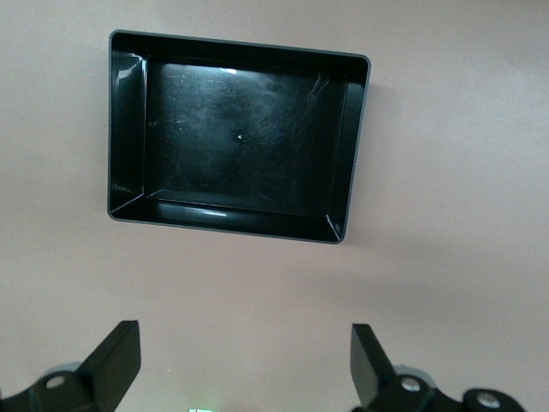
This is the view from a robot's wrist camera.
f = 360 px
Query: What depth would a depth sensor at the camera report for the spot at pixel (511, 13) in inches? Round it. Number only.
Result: 20
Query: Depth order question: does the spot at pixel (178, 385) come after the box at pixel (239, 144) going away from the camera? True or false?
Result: true
